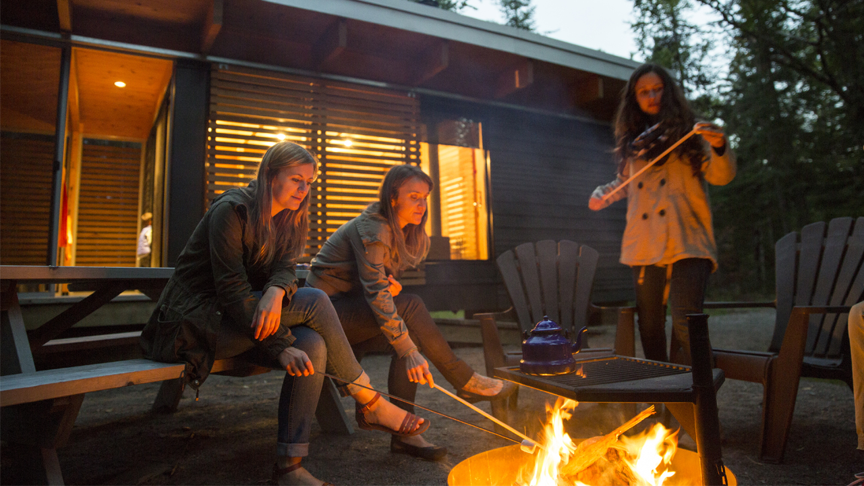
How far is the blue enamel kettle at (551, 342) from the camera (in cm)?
162.0
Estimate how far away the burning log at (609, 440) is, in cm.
148.1
